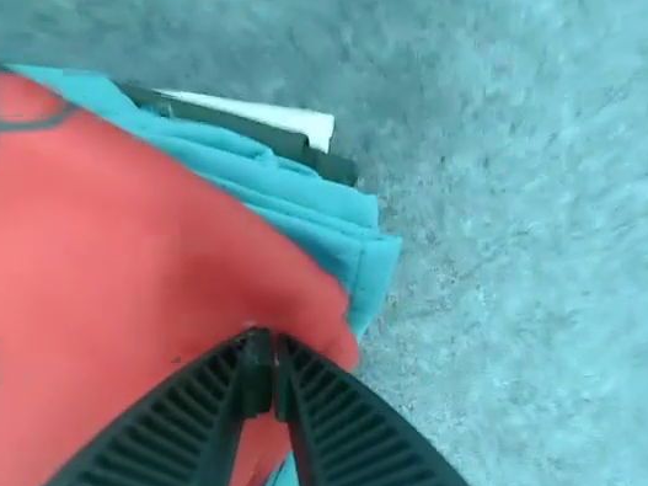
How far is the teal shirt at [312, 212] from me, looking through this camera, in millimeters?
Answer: 141
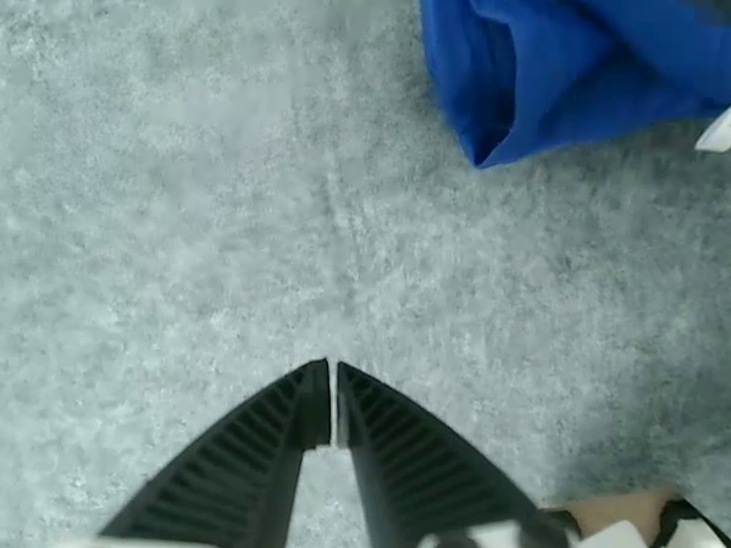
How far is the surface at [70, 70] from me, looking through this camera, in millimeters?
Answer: 220
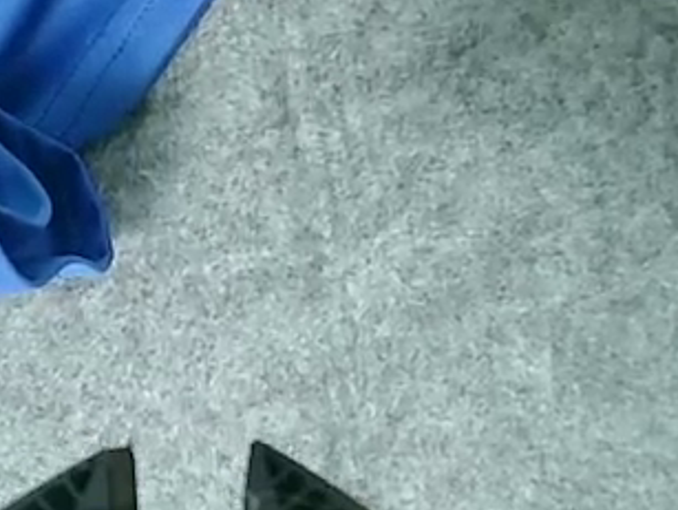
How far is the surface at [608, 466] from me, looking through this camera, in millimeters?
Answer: 242
